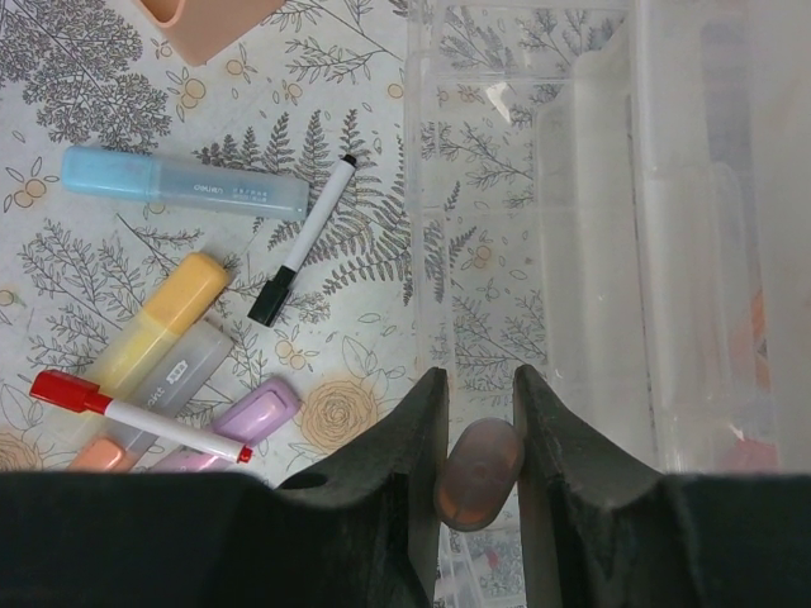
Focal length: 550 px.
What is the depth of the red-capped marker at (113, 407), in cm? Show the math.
Physical size ≈ 10.6 cm
Edge pixels: (35, 380), (251, 457)
Apparent size = √((251 − 35)² + (457 − 380)²) = 229 px
Depth = focal length × physical size ÷ apparent size = 550 × 10.6 ÷ 229 = 25.5 cm
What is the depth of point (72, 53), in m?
0.29
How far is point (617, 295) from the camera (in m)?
0.34
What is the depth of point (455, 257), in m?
0.32
